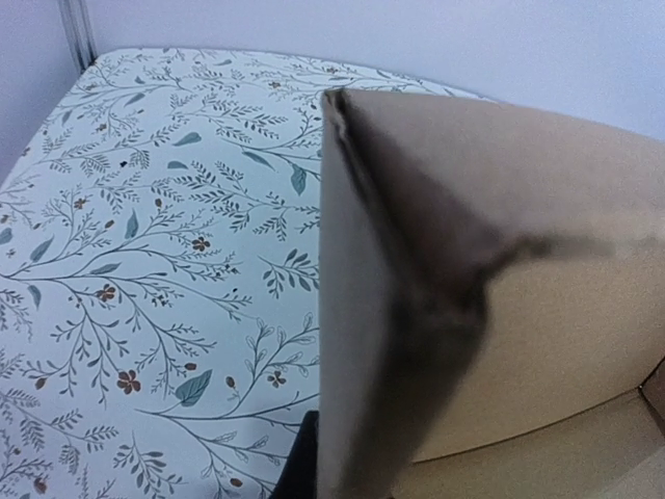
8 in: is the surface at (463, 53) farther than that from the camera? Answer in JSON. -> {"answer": true}
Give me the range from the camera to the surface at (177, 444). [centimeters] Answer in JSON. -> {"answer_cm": 20}
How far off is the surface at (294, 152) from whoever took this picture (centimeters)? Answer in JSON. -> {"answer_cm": 36}
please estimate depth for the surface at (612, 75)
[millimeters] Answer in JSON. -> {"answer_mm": 423}
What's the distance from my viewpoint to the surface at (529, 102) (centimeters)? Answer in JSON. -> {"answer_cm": 50}
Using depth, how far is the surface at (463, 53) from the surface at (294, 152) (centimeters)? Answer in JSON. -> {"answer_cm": 32}
